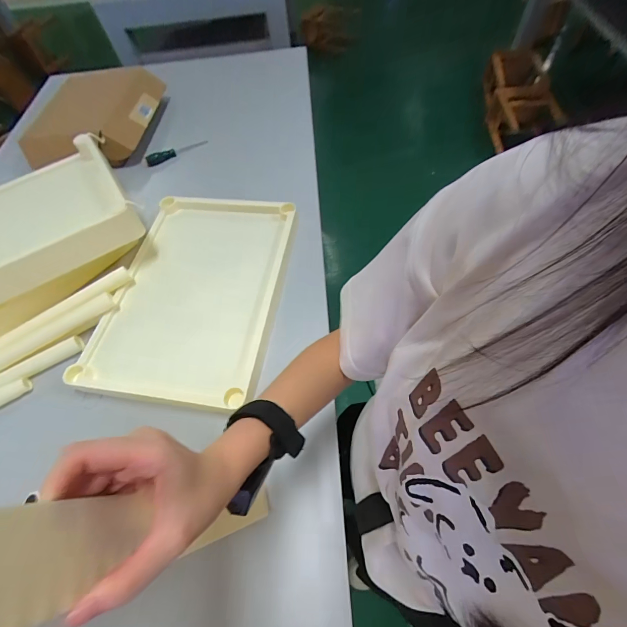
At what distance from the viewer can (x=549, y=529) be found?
14.9 cm

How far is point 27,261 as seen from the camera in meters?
0.58

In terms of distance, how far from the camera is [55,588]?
139mm

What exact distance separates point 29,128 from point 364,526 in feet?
4.44

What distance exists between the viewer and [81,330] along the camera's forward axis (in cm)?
63.9

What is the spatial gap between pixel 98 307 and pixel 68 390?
161 mm

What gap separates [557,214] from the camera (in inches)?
5.66

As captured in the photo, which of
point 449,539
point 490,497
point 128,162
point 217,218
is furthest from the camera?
point 128,162

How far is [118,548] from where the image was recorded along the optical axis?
0.577 feet

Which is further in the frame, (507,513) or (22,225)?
(22,225)

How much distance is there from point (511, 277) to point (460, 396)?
0.228 feet

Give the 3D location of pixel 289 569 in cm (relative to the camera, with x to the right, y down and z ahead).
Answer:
(-3.6, 38.2, 48.6)

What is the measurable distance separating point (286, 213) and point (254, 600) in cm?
70.9

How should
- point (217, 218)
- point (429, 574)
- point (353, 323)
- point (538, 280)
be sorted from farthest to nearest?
point (217, 218) > point (353, 323) > point (429, 574) > point (538, 280)

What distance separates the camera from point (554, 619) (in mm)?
150

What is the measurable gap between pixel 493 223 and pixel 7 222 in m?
1.02

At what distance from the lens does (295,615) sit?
45.5 cm

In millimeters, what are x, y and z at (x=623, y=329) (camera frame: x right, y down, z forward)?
(118, 6, 124)

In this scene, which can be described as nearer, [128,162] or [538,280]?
[538,280]

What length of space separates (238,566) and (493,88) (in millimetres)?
2875

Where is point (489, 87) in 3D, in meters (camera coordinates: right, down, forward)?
(1.192, -1.534, 2.212)

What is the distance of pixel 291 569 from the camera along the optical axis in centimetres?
48.5
